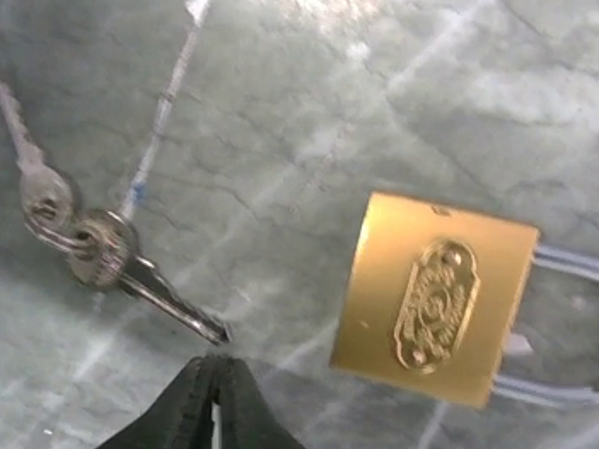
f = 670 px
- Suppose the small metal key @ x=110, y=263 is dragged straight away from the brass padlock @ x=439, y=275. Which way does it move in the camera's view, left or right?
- left
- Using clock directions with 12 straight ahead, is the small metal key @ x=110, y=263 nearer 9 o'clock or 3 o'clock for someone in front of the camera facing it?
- 3 o'clock
